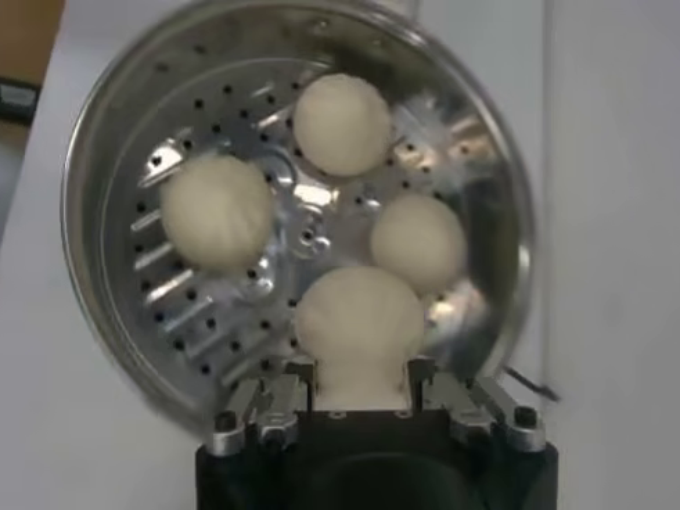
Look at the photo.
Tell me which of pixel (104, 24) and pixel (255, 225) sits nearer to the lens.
pixel (255, 225)

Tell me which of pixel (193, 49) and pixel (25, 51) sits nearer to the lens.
pixel (193, 49)

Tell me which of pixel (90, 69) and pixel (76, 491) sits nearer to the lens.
pixel (76, 491)

